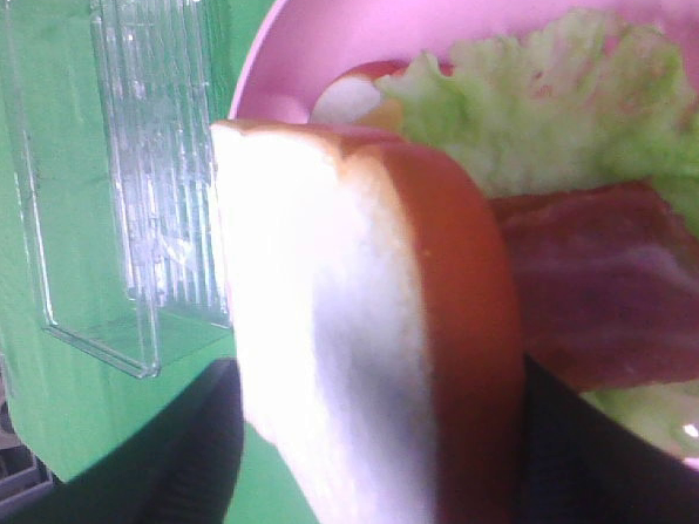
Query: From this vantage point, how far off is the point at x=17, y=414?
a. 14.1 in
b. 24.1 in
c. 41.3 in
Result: b
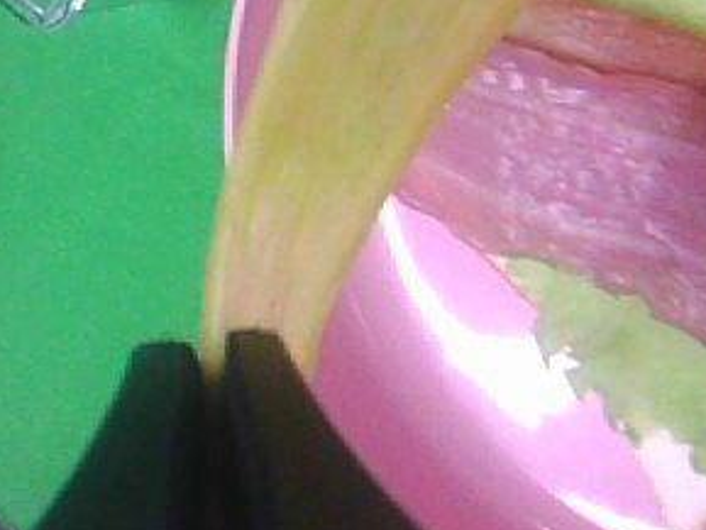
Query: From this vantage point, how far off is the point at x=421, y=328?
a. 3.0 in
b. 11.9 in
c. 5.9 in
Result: b
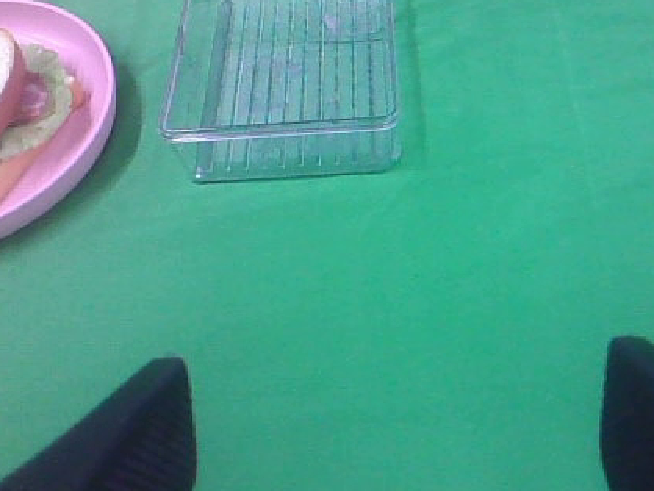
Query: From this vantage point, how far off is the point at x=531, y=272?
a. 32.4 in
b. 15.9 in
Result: b
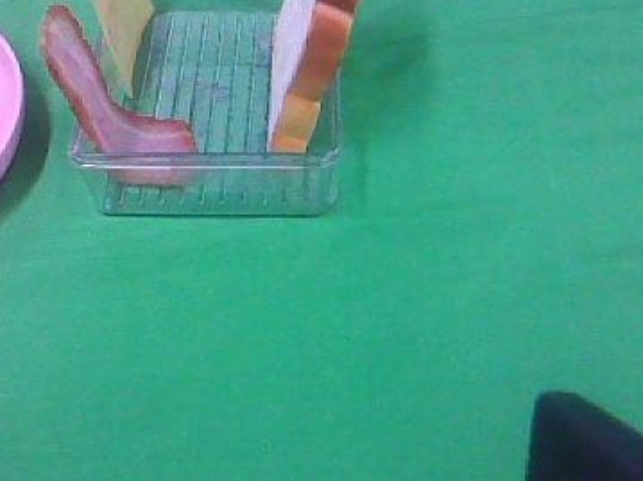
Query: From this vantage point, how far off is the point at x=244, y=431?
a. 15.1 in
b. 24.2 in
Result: a
